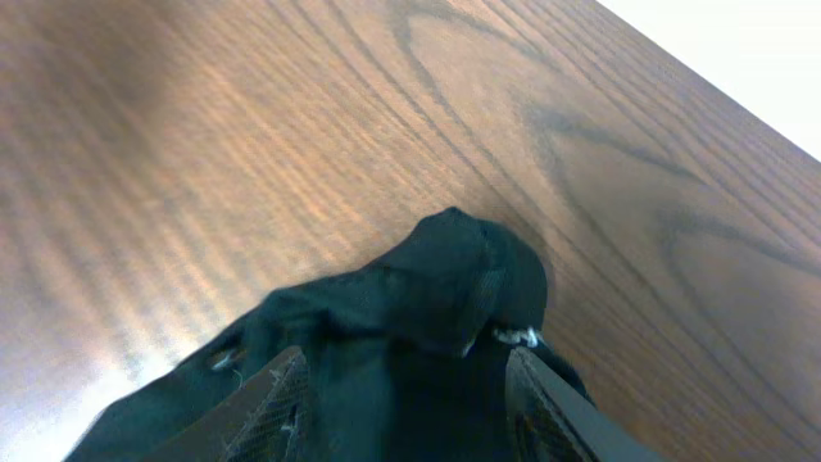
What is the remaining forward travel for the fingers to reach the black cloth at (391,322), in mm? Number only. 44
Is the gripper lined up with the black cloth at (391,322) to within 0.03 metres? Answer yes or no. yes
